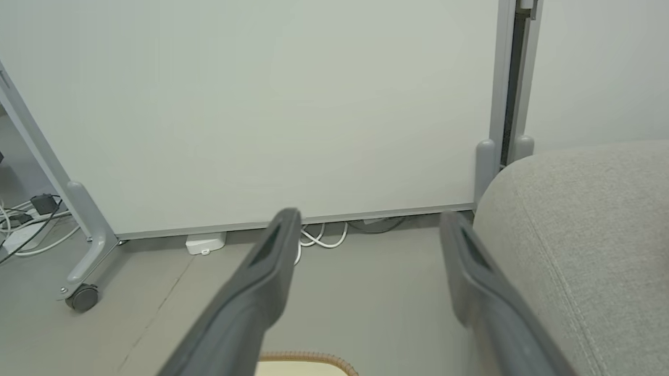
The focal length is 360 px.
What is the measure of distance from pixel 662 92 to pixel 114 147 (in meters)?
1.153

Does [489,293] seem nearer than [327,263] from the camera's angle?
Yes

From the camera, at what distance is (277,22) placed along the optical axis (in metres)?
0.650

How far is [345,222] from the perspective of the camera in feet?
3.165

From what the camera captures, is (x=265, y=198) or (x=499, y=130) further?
(x=265, y=198)

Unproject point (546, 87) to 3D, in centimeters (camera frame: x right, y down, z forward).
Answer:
(41.4, -19.9, 65.6)

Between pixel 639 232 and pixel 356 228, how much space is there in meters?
0.688

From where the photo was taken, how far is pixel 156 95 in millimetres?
748

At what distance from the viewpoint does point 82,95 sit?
765 millimetres

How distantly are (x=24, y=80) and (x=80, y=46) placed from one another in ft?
0.532

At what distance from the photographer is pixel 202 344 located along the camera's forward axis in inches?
2.62

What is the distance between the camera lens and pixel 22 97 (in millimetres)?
782

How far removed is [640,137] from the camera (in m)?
0.680

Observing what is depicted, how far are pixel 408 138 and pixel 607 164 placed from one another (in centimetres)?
40.6

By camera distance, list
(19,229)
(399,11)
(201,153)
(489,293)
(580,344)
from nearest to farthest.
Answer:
(489,293)
(580,344)
(399,11)
(201,153)
(19,229)

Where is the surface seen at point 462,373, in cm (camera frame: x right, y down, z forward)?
(21.2, 31.1, 55.8)

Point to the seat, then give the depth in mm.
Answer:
(607, 234), 290 mm

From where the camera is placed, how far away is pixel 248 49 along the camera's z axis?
0.681m
